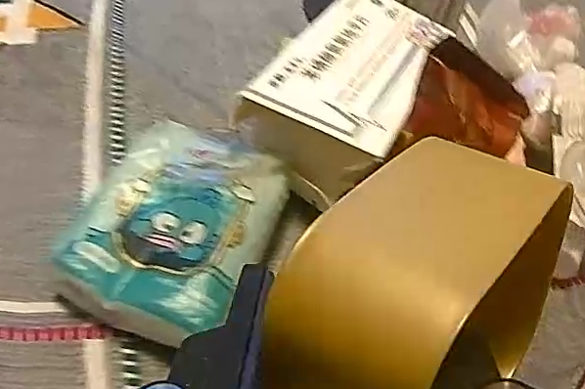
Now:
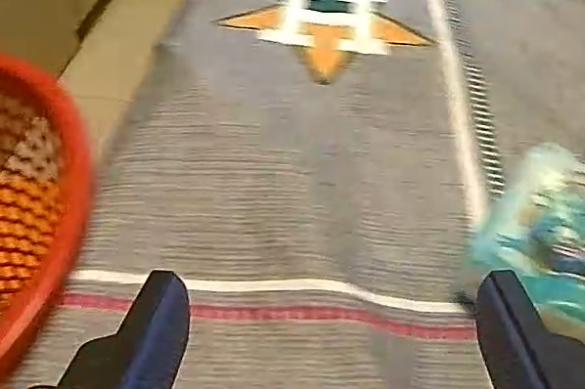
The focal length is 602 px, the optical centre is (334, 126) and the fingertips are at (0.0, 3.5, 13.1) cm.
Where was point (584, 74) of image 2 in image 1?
[252, 41]
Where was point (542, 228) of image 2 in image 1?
[137, 217]
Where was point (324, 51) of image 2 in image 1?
out of view
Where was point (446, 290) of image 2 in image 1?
[42, 289]
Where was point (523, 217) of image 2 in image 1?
[120, 206]
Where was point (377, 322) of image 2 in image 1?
out of view
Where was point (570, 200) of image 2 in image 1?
[174, 184]
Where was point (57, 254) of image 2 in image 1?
out of view
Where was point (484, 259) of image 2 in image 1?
[61, 256]
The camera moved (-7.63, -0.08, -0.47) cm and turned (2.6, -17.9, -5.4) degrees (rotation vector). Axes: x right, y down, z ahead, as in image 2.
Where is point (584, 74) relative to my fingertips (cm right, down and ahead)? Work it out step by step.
Match in image 1: (252, 41)
Lens distortion: too large to triangulate
Estimated depth ≈ 29.2 cm
Right of the camera ≈ 12.9 cm
Down from the camera ≈ -2.7 cm
From the fingertips = (right, down, depth) − fingertips = (12.9, -2.7, 29.2) − (0.0, 3.5, 13.1) = (12.9, -6.2, 16.1) cm
Between the fingers? no
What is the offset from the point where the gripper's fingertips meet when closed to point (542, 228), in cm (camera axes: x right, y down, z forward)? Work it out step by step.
Match in image 1: (137, 217)
Lens distortion: too large to triangulate
Estimated depth ≈ 18.8 cm
Right of the camera ≈ 6.9 cm
Down from the camera ≈ 3.4 cm
From the fingertips = (right, down, depth) − fingertips = (6.9, 3.4, 18.8) − (0.0, 3.5, 13.1) = (6.9, -0.1, 5.7) cm
Between the fingers? no
